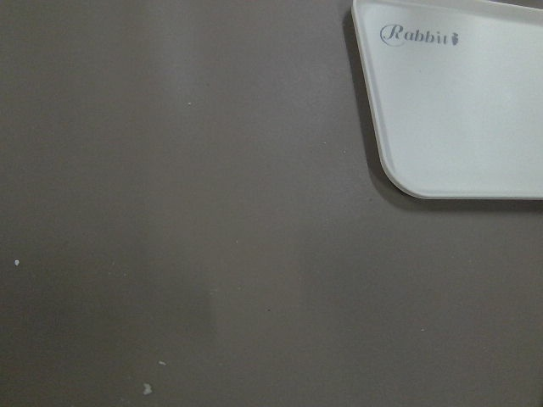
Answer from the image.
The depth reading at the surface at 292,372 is 10 in.
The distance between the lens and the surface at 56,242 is 10 in.
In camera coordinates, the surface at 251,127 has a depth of 12 in.
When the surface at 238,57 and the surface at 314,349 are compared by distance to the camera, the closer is the surface at 314,349.
